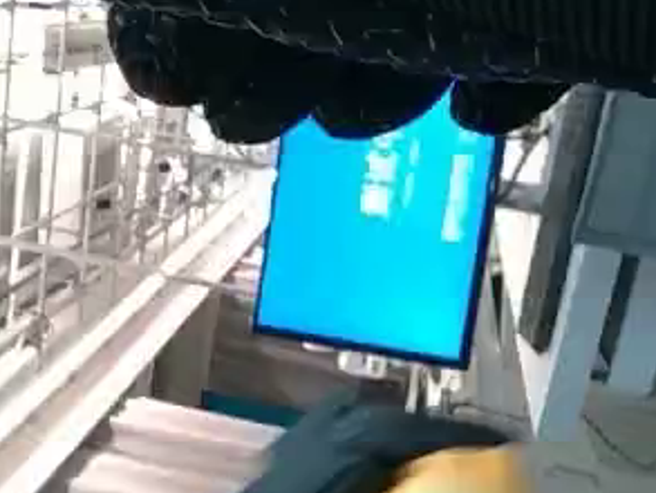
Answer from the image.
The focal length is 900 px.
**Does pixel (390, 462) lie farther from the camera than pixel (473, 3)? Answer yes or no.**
Yes

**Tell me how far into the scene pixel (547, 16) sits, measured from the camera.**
0.062 m

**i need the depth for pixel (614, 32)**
0.062 m

